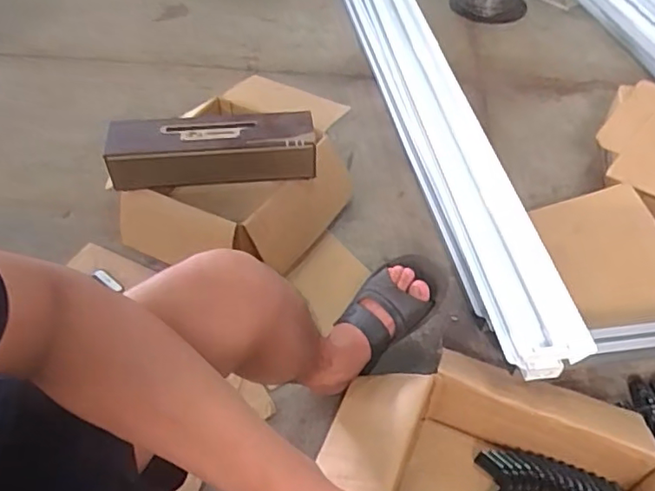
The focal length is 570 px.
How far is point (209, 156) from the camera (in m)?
1.04
